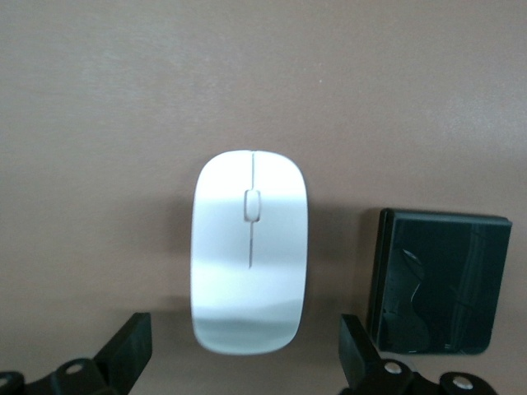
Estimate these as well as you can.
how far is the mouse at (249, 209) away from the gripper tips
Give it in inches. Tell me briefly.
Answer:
The distance from the fingertips to the mouse at (249, 209) is 2.3 in.
